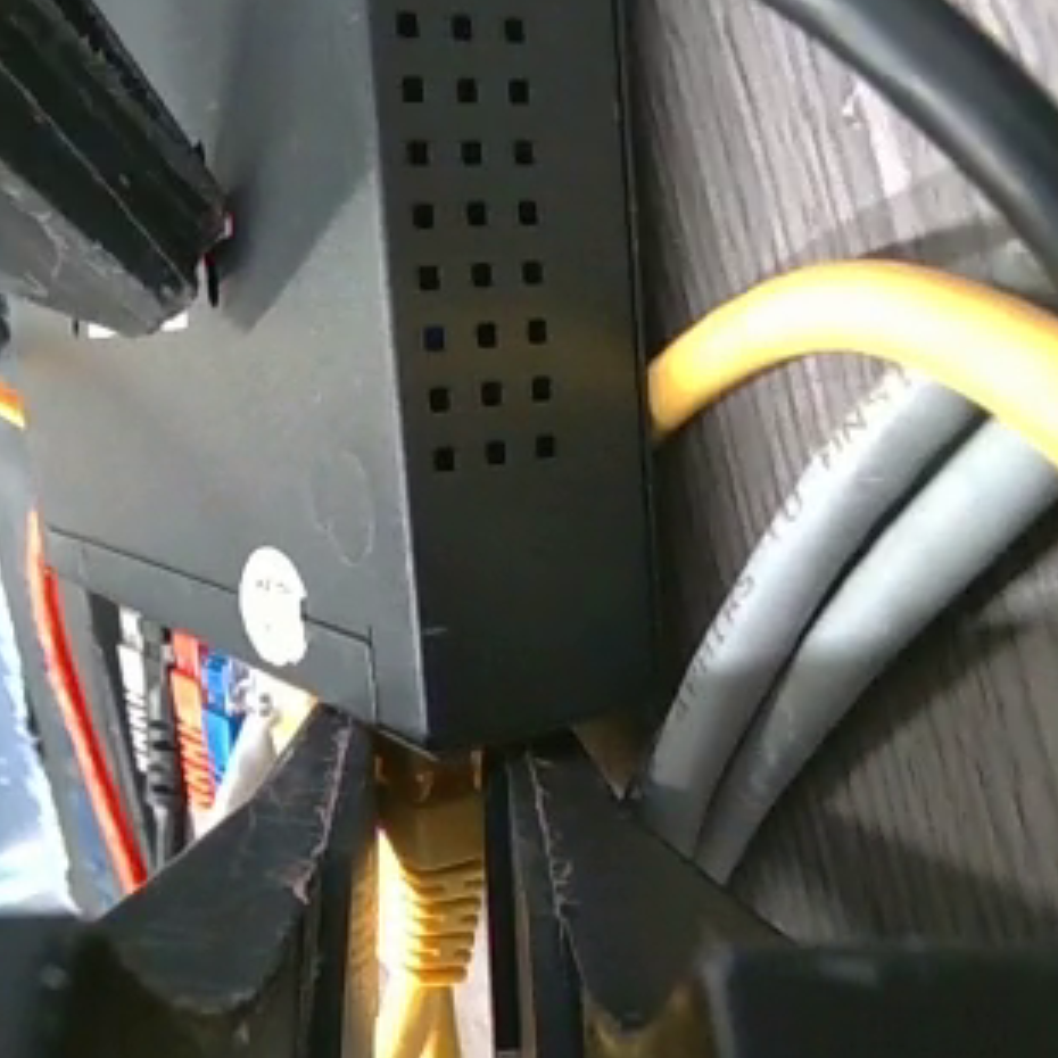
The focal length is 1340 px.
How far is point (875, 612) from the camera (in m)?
0.10
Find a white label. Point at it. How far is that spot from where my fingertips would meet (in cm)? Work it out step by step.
Where the fingertips would meet: pixel (454, 726), depth ≈ 14.9 cm
White label: pixel (274, 598), depth ≈ 14.0 cm
Forward = object depth − fingertip depth = 14.0 − 14.9 = -0.9 cm
Right of the fingertips ≈ -1.9 cm
Down from the fingertips ≈ -1.4 cm
Total distance = √(forward² + right² + down²) = √((-0.9)² + (-1.9)² + (-1.4)²) = 2.5 cm
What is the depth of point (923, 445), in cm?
9.2
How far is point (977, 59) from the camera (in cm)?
7.0
